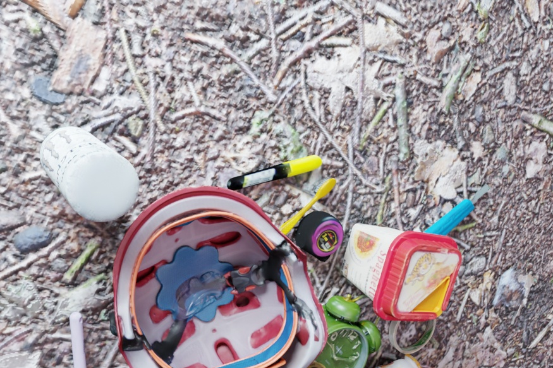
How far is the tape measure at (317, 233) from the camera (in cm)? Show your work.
Edge pixels: (299, 221), (340, 246)
Real size across the view ≈ 6.0 cm
Size in the image = sqrt((340 - 299)^2 + (246 - 221)^2) = 48 px
Focal length ≈ 580 px
Distance = focal length * real size / size in the image = 580 * 6.0 / 48 = 72.5 cm
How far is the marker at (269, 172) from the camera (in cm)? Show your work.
Edge pixels: (226, 185), (321, 160)
Real size across the view ≈ 11.7 cm
Size in the image = sqrt((321 - 226)^2 + (185 - 160)^2) = 98 px
Distance = focal length * real size / size in the image = 580 * 11.7 / 98 = 69.2 cm
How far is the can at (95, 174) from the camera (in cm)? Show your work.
Edge pixels: (49, 134), (127, 212)
Real size across the view ≈ 9.8 cm
Size in the image = sqrt((127 - 49)^2 + (212 - 134)^2) = 110 px
Distance = focal length * real size / size in the image = 580 * 9.8 / 110 = 51.7 cm
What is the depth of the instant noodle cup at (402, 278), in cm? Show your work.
Edge pixels: (342, 270), (458, 270)
Real size across the view ≈ 15.3 cm
Size in the image = 458 - 342 = 116 px
Distance = focal length * real size / size in the image = 580 * 15.3 / 116 = 76.5 cm
